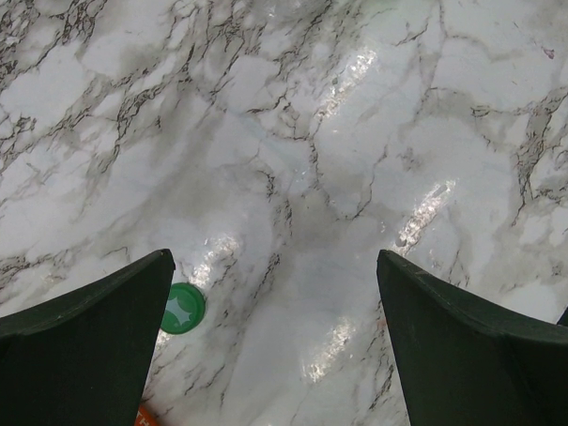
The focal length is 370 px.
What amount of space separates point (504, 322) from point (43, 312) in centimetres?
10.3

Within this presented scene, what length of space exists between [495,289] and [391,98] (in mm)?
143

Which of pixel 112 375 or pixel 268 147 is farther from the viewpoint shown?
pixel 268 147

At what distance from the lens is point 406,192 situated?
0.241 m

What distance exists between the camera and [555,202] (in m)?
0.244

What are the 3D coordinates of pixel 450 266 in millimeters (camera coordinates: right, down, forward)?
(109, 35, 238)

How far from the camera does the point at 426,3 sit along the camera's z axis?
10.06 inches

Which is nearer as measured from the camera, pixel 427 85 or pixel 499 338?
pixel 499 338

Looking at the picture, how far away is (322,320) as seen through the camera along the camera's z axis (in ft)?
0.760

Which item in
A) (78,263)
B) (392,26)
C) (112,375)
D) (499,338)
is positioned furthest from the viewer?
(392,26)

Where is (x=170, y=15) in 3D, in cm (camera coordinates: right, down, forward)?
(-7.7, -13.4, 24.9)

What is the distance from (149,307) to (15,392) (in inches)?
2.43

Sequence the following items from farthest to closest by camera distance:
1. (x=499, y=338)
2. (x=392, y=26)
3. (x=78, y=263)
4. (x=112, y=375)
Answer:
(x=392, y=26) → (x=78, y=263) → (x=112, y=375) → (x=499, y=338)

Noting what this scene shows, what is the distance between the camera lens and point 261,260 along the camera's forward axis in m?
0.234

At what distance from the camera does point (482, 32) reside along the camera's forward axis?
0.835 feet

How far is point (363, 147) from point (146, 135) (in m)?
0.143

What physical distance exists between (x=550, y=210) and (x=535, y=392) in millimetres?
236

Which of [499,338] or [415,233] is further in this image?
[415,233]

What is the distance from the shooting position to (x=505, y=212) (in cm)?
24.2

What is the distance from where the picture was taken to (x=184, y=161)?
23.9 centimetres

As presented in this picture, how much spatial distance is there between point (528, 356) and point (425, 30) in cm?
25.5

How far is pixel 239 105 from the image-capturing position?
0.244 m

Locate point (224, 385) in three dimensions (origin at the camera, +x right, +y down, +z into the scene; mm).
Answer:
(-36, 106, 226)
